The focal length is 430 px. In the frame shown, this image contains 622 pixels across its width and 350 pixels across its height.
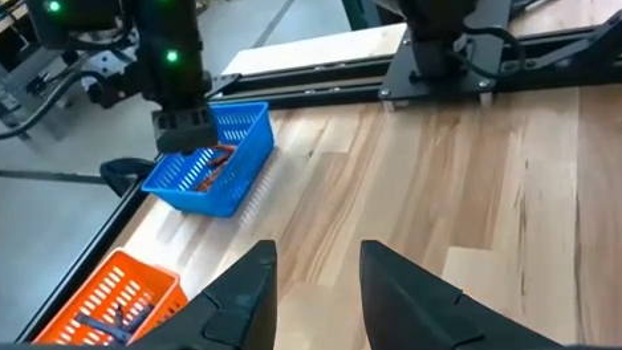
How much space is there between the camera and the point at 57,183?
2.754 meters

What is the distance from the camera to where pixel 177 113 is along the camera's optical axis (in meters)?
0.378

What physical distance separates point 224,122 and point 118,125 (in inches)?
109.58

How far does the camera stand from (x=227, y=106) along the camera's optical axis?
561 mm

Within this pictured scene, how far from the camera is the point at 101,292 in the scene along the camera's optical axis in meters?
0.423

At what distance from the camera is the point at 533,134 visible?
1.369ft

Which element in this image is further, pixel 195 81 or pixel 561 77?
pixel 561 77

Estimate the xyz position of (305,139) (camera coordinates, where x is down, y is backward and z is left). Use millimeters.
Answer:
(-44, -547, 8)

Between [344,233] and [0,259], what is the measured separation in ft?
8.873

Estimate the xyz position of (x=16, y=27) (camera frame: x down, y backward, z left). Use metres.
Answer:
(-1.054, -2.936, 2.097)

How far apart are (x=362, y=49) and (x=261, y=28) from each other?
276.1 centimetres

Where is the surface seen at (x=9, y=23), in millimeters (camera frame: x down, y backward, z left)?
(-1064, -2881, 2107)

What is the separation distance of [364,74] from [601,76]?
0.850 feet

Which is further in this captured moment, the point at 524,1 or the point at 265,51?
the point at 265,51

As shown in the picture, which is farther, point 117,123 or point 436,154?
point 117,123

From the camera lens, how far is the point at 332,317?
356mm

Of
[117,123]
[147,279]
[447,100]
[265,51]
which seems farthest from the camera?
[117,123]

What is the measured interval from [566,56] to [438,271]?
0.250 meters

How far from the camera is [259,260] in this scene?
9.0cm

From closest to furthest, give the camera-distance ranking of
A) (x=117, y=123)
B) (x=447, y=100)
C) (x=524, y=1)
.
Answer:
(x=447, y=100) < (x=524, y=1) < (x=117, y=123)

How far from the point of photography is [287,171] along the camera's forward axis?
51.5 centimetres

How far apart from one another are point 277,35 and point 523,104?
2736mm

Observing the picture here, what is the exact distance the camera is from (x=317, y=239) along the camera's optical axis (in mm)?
423
